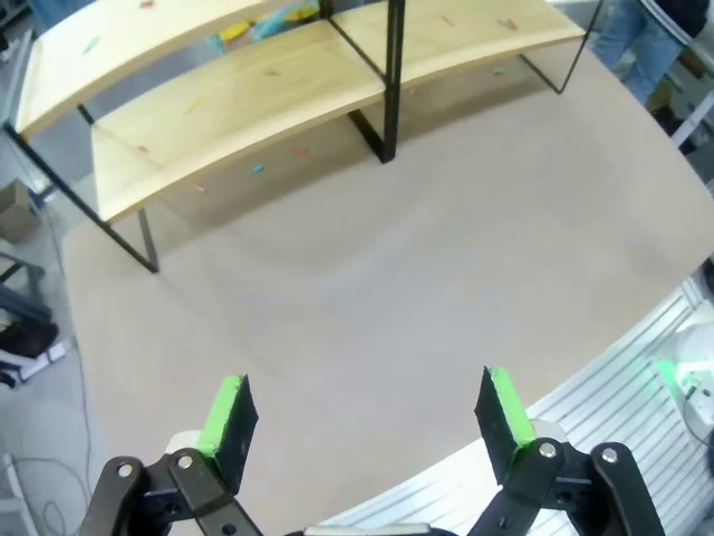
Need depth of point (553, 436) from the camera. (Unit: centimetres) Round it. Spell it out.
Ten centimetres.
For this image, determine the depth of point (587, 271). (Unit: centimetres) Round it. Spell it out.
Fifty-six centimetres.
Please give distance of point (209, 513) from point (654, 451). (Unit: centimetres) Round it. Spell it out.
Eighty-four centimetres.
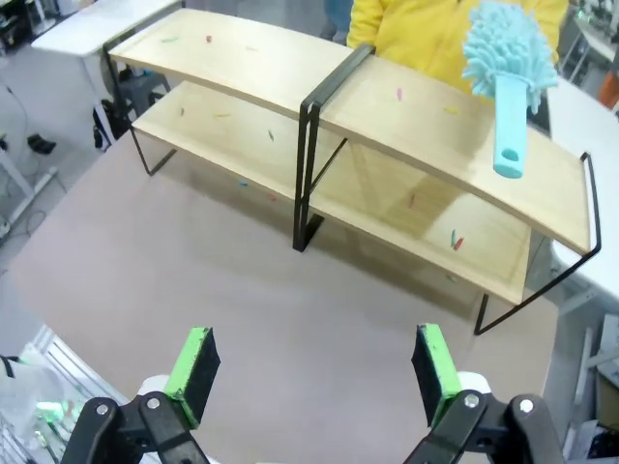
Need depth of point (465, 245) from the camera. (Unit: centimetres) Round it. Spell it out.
Fifty-four centimetres.
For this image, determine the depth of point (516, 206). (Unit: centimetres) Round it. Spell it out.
Thirty-seven centimetres.
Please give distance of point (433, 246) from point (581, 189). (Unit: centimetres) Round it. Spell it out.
Twenty-six centimetres.
